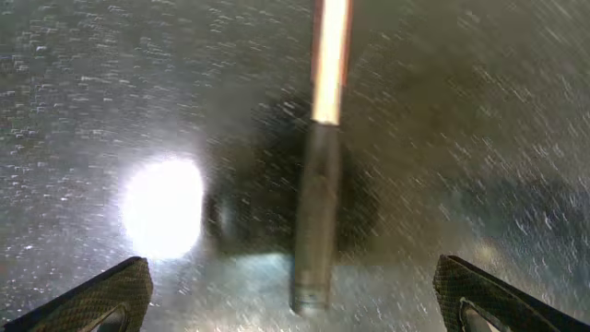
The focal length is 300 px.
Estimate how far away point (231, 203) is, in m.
0.130
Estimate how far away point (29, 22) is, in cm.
12.1
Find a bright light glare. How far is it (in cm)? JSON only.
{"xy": [164, 205], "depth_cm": 13.0}
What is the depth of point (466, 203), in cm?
13.4
